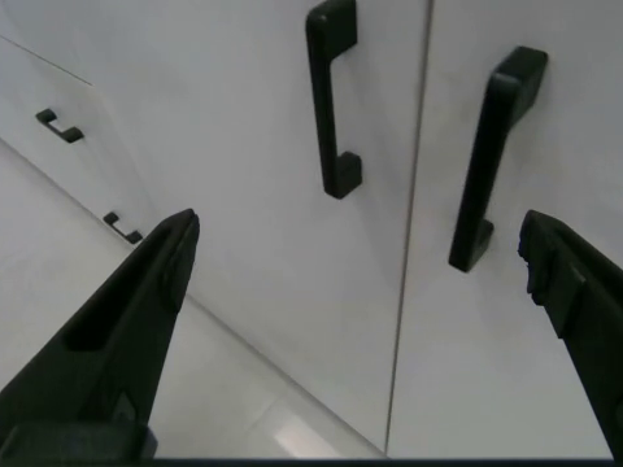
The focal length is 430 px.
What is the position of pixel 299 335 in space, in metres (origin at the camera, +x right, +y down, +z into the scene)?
(-0.014, 0.119, 0.493)

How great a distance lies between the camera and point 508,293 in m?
0.204

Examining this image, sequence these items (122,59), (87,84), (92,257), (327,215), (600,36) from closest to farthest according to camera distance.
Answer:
(600,36) → (327,215) → (122,59) → (87,84) → (92,257)

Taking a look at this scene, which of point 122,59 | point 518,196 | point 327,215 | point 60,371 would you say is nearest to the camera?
point 60,371

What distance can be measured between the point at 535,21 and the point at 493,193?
0.071m

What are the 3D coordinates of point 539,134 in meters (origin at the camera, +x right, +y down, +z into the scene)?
(0.079, -0.035, 0.143)

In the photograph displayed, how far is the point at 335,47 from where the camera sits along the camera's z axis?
6.65 inches

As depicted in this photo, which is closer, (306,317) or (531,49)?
(531,49)

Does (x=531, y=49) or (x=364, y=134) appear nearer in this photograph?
(x=531, y=49)

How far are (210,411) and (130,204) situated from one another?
0.371 m

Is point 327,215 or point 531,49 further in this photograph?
point 327,215

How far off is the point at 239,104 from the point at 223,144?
5.9 cm

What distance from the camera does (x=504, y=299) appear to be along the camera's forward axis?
0.679 ft

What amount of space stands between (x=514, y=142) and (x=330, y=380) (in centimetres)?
42.6

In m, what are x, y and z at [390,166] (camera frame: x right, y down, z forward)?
(0.039, -0.033, 0.206)

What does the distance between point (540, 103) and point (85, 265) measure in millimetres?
1046

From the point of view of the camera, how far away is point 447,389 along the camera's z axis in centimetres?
31.1

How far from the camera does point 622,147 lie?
0.124 meters

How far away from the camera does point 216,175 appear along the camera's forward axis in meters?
0.374

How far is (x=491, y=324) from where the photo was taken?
0.744 feet

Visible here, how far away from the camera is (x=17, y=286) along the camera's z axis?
3.195ft

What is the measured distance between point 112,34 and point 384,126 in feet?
0.885

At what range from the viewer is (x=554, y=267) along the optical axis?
10.1 centimetres
